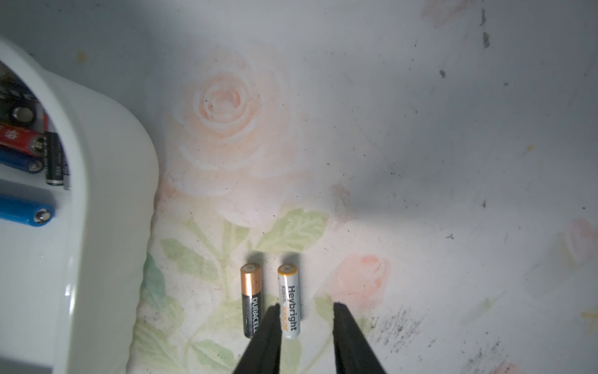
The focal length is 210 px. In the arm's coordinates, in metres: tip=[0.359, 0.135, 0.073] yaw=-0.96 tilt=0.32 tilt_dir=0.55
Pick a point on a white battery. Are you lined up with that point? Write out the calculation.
White battery: at (287, 270)
Where the gripper would land: (299, 253)
Offset right in the image ≈ -0.009 m
Offset up in the image ≈ -0.007 m
Image right, in the arm's axes = (cos(yaw), sin(yaw)) = (cos(-0.96), sin(-0.96)) = (0.574, -0.819)
Image up, in the arm's axes = (-sin(yaw), cos(yaw)) = (0.819, 0.574)
Move = offset right × image right + offset up × image up = -0.009 × (0.574, -0.819) + (-0.007) × (0.819, 0.574) = (-0.011, 0.003) m
New position = tip + move = (0.359, 0.135) + (-0.011, 0.003) = (0.348, 0.138) m
Distance to move = √((-0.011)² + 0.003²) = 0.011 m
Lined up (within 0.02 m)? 0.011 < 0.02, so yes
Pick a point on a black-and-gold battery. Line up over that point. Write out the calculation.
Black-and-gold battery: at (250, 269)
Where the gripper would land: (299, 253)
Offset right in the image ≈ -0.034 m
Offset up in the image ≈ -0.007 m
Image right, in the arm's axes = (cos(yaw), sin(yaw)) = (cos(-0.96), sin(-0.96)) = (0.574, -0.819)
Image up, in the arm's axes = (-sin(yaw), cos(yaw)) = (0.819, 0.574)
Move = offset right × image right + offset up × image up = -0.034 × (0.574, -0.819) + (-0.007) × (0.819, 0.574) = (-0.025, 0.024) m
New position = tip + move = (0.359, 0.135) + (-0.025, 0.024) = (0.334, 0.159) m
Distance to move = √((-0.025)² + 0.024²) = 0.035 m
Lined up before the move (within 0.02 m)? 0.035 ≥ 0.02, so no
